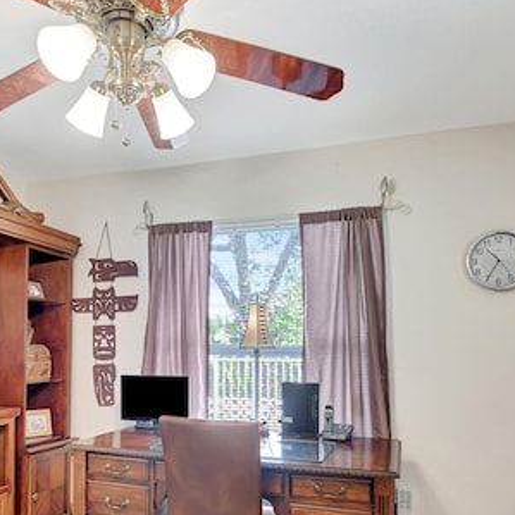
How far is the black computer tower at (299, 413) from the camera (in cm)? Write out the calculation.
Opposite edges: (299, 382), (299, 438)
Physical size ≈ 31.9 cm
Size in pixels = 438 − 382 = 56 px
Focal length ≈ 510 px
Distance = focal length × physical size / size in pixels = 510 × 31.9 / 56 = 290.5 cm
